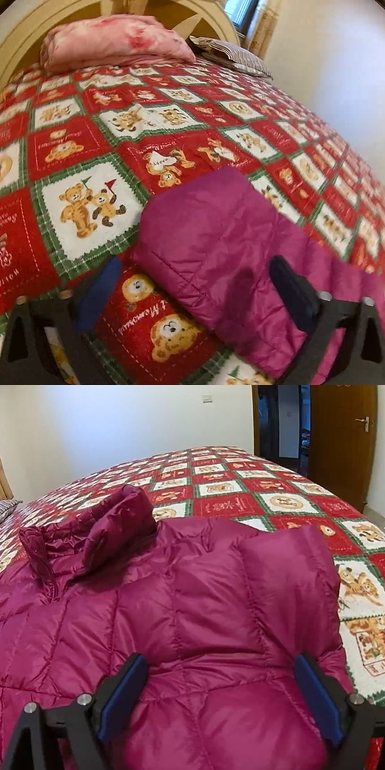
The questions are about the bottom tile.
**Question:** Can you tell how far the magenta quilted puffer jacket located at (128,625) is from the camera?
**Answer:** Approximately 12.2 centimeters.

**Question:** What is the distance between the camera and point (153,471)?
**Answer:** Approximately 62.8 centimeters.

**Question:** What's the range from the camera to point (173,751)?
**Answer:** Approximately 6.7 centimeters.

**Question:** What is the depth value of point (244,664)?
**Answer:** Approximately 9.6 centimeters.

**Question:** What distance is point (355,678) from the camera at?
**Answer:** Approximately 9.0 centimeters.

